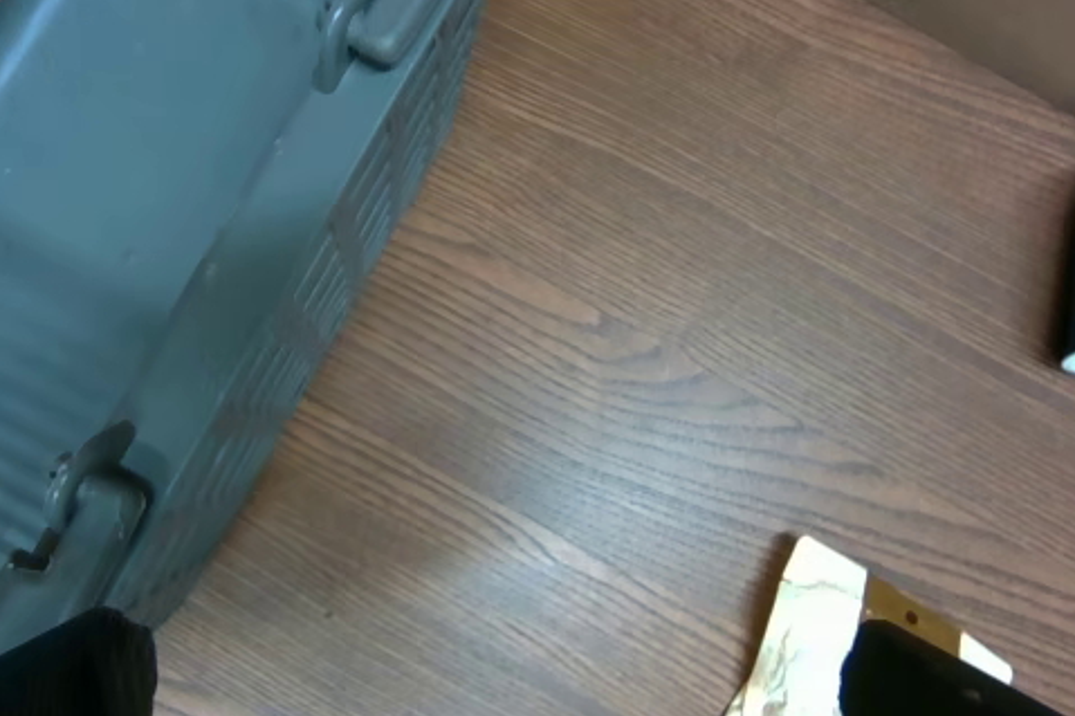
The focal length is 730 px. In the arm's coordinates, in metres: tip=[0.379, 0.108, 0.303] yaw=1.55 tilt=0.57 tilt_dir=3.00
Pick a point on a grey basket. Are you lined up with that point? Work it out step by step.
Grey basket: pixel (39, 256)
Spot straight below the gripper: (444, 515)
Offset right in the image ≈ -0.223 m
Offset up in the image ≈ 0.137 m
Image right, in the arm's axes = (cos(yaw), sin(yaw)) = (cos(1.55), sin(1.55)) = (0.021, 1.000)
Image up, in the arm's axes = (-sin(yaw), cos(yaw)) = (-1.000, 0.021)
Move = offset right × image right + offset up × image up = -0.223 × (0.021, 1.000) + 0.137 × (-1.000, 0.021) = (-0.142, -0.220) m
Target = tip + move = (0.379, 0.108) + (-0.142, -0.220) = (0.237, -0.112) m
Distance to move = √((-0.142)² + (-0.220)²) = 0.262 m
Lined up (within 0.02 m)? 0.262 ≥ 0.02, so no
